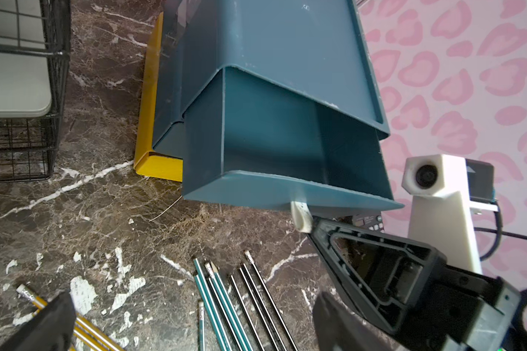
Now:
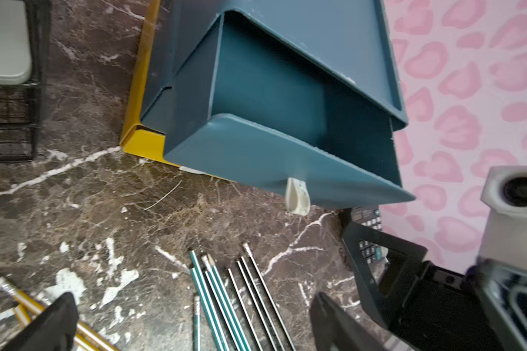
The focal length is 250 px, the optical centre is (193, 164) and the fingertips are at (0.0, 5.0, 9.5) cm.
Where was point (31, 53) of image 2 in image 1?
[52, 90]
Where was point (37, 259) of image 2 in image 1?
[53, 267]
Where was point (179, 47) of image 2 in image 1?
[184, 87]
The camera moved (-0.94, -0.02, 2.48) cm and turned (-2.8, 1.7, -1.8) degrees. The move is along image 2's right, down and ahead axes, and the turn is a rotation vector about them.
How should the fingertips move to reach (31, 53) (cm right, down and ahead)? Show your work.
Match in image 1: (52, 90)
Lens distortion: small
With the camera's turn undone = (52, 90) rotated by (2.8, -1.7, 1.8) degrees = (42, 70)
Parallax in y = 70 - 53 = 17 px
Pixels from centre = 70 - 164 = -94 px
Depth = (focal length * move down - pixels from centre * move ahead) / parallax = (250 * (-0.02) - (-94) * 2.48) / 17 = (-5 - (-233.12)) / 17 = 228.12 / 17 = 13.4 cm
Right of the camera: about -8.7 cm
Down from the camera: about -5.6 cm
From the fingertips = (right, down, depth) - fingertips = (-8.7, -5.6, 13.4) - (0.0, 5.0, 9.5) = (-8.7, -10.6, 3.9) cm
Would closing now pinch that exact spot? no
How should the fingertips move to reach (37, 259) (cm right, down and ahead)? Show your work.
Match in image 1: (53, 267)
Lens distortion: small
With the camera's turn undone = (53, 267) rotated by (2.8, -1.7, 1.8) degrees = (43, 250)
Parallax in y = 250 - 259 = -9 px, too small to triangulate
Depth: about 24.5 cm
Right of the camera: about -15.2 cm
Down from the camera: about 8.7 cm
From the fingertips = (right, down, depth) - fingertips = (-15.2, 8.7, 24.5) - (0.0, 5.0, 9.5) = (-15.2, 3.7, 15.0) cm
Would closing now pinch that exact spot? no
